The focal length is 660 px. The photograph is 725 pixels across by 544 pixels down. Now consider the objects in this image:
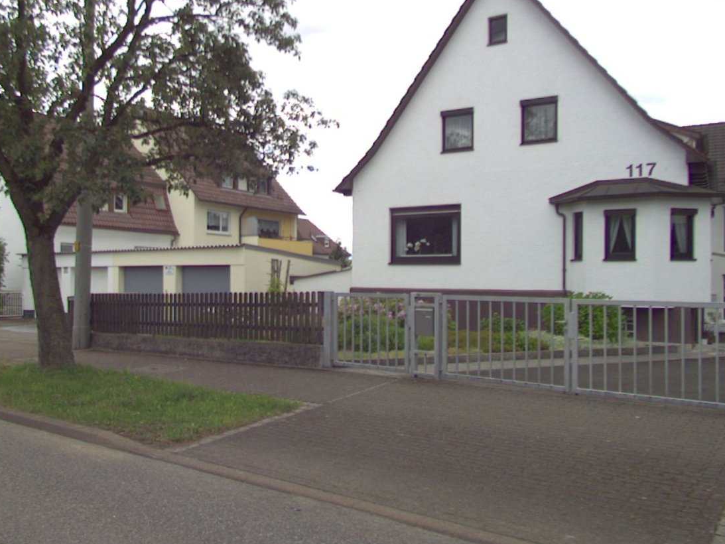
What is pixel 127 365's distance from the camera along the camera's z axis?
1115cm

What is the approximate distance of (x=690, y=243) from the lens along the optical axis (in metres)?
17.0

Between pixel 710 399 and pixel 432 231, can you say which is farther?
pixel 432 231

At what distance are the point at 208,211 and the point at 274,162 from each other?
89.3 ft

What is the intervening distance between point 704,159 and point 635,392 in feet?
29.6

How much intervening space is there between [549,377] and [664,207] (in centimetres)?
779

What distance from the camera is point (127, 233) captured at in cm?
3259

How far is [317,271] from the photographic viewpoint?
2310cm

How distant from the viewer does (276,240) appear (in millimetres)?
42537

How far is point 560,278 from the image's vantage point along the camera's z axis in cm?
1784

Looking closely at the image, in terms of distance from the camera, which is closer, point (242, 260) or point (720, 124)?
point (242, 260)

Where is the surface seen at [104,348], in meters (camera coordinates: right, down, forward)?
(-5.42, 1.58, 13.27)

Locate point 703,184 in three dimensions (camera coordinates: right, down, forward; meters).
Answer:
(8.52, -2.18, 18.63)

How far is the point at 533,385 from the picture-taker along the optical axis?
9763 mm

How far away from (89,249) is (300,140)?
641 centimetres

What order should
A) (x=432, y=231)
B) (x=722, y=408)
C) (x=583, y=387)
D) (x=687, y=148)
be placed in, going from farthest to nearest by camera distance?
(x=432, y=231), (x=687, y=148), (x=583, y=387), (x=722, y=408)

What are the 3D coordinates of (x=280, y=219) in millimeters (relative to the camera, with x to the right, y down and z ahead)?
(-5488, -3357, 43589)

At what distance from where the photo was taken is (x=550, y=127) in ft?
60.1

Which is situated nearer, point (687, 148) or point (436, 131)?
point (687, 148)

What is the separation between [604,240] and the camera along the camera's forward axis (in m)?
17.1

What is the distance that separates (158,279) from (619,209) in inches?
542

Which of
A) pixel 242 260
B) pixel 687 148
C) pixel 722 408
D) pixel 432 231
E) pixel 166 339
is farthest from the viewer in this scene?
pixel 432 231

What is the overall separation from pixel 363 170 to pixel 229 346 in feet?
32.9
